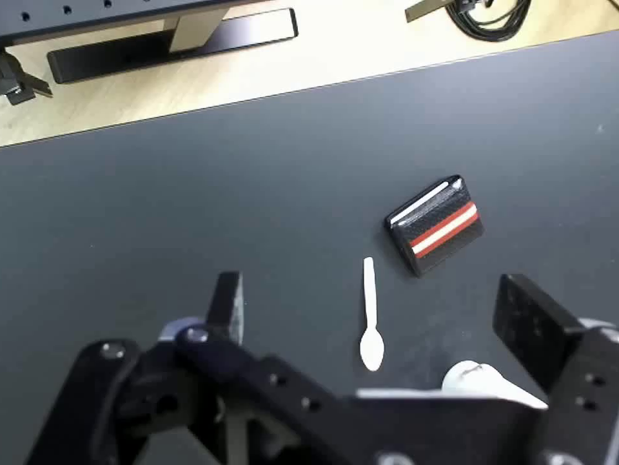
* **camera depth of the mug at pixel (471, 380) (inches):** 25.1
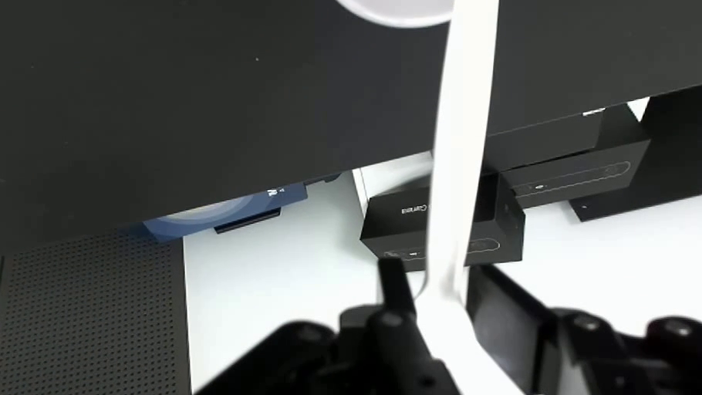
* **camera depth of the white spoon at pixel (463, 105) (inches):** 6.6
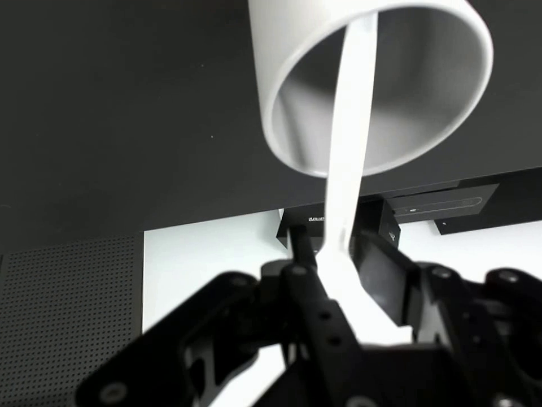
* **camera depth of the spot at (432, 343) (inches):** 3.8
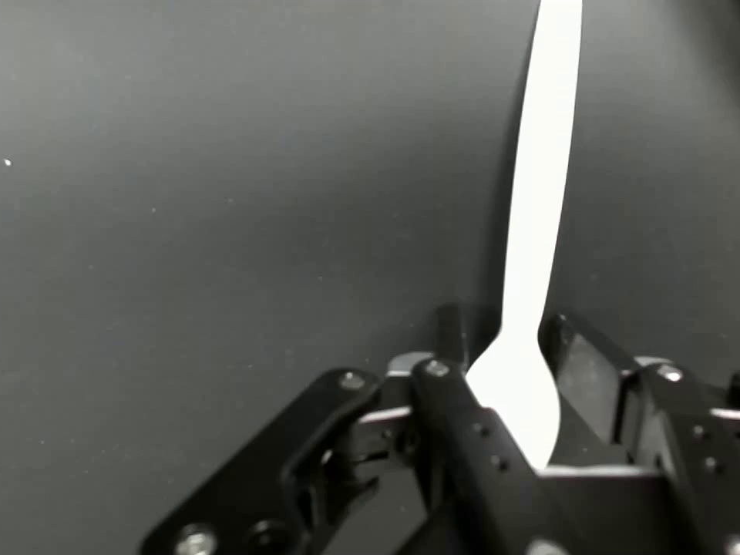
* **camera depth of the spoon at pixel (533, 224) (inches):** 6.3
